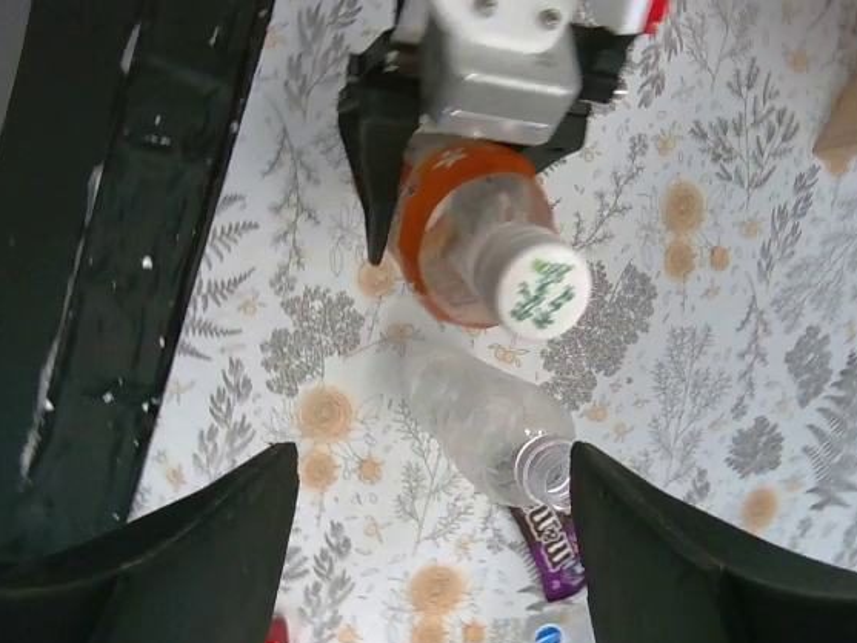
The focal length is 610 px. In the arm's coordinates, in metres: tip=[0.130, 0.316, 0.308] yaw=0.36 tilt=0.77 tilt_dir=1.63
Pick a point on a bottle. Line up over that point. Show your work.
Bottle: at (486, 262)
Where the gripper would land: (323, 344)
Error right in the image ≈ 0.025 m
Error up in the image ≈ 0.047 m
Image right, in the arm's axes = (cos(yaw), sin(yaw)) = (cos(0.36), sin(0.36)) = (0.936, 0.352)
Image up, in the arm's axes = (-sin(yaw), cos(yaw)) = (-0.352, 0.936)
Move = error right × image right + error up × image up = 0.025 × (0.936, 0.352) + 0.047 × (-0.352, 0.936) = (0.007, 0.053) m
Target = tip + move = (0.130, 0.316) + (0.007, 0.053) = (0.137, 0.369) m
Length of the move = √(0.007² + 0.053²) = 0.053 m
Lined up before the move (within 0.02 m)? 0.053 ≥ 0.02, so no
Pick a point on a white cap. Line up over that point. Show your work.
White cap: at (531, 277)
Where the gripper would land: (323, 344)
Error right in the image ≈ 0.033 m
Error up in the image ≈ 0.043 m
Image right, in the arm's axes = (cos(yaw), sin(yaw)) = (cos(0.36), sin(0.36)) = (0.936, 0.352)
Image up, in the arm's axes = (-sin(yaw), cos(yaw)) = (-0.352, 0.936)
Move = error right × image right + error up × image up = 0.033 × (0.936, 0.352) + 0.043 × (-0.352, 0.936) = (0.016, 0.052) m
Target = tip + move = (0.130, 0.316) + (0.016, 0.052) = (0.146, 0.368) m
Length of the move = √(0.016² + 0.052²) = 0.054 m
Lined up before the move (within 0.02 m)? 0.054 ≥ 0.02, so no
